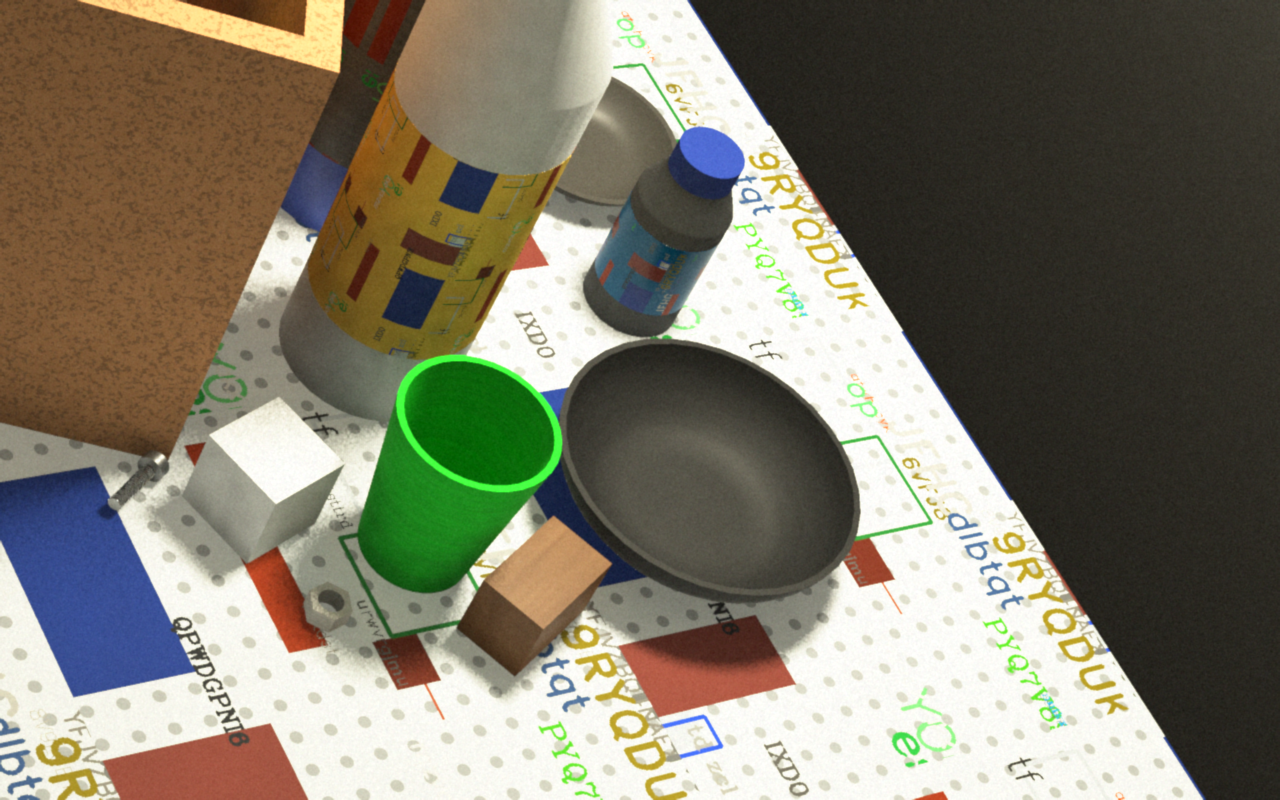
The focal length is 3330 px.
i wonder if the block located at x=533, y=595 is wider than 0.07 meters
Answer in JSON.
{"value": false}
